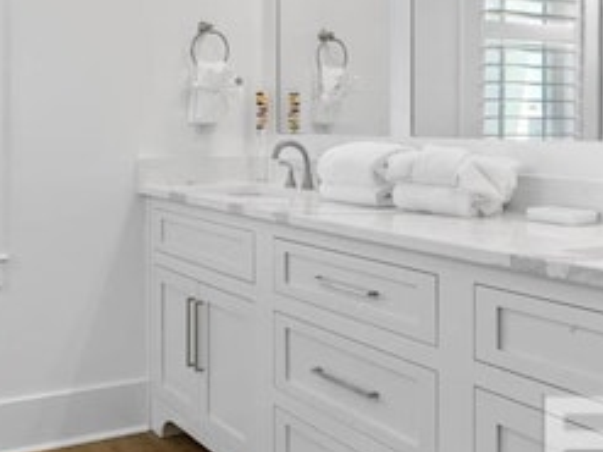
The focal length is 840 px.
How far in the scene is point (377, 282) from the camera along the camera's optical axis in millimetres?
1895

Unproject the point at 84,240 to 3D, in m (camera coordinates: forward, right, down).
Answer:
(2.84, -0.75, 0.05)

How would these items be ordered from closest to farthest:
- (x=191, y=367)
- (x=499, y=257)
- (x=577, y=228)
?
(x=499, y=257), (x=577, y=228), (x=191, y=367)

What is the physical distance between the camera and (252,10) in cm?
314

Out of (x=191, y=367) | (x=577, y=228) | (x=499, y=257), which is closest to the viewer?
(x=499, y=257)

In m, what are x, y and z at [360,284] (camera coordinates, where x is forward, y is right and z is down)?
(1.95, 0.12, 0.13)

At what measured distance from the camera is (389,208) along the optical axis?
227 centimetres

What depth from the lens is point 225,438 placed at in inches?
99.2

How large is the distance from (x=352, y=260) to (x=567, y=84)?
2.35 feet

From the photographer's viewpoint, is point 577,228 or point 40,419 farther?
point 40,419

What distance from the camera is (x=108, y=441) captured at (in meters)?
2.90

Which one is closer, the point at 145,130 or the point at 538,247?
the point at 538,247

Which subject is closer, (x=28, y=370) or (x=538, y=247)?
(x=538, y=247)

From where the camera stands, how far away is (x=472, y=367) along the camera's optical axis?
167cm

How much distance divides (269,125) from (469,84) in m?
0.95

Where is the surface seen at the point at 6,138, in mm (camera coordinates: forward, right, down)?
(2629, -967, -285)

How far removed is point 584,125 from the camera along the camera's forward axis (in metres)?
2.13

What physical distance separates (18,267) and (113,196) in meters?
0.41

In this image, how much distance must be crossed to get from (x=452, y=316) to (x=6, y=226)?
1.59 meters

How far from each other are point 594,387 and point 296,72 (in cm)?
186

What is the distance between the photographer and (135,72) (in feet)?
9.43

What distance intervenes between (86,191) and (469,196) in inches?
53.1

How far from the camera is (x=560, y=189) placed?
2.17 m
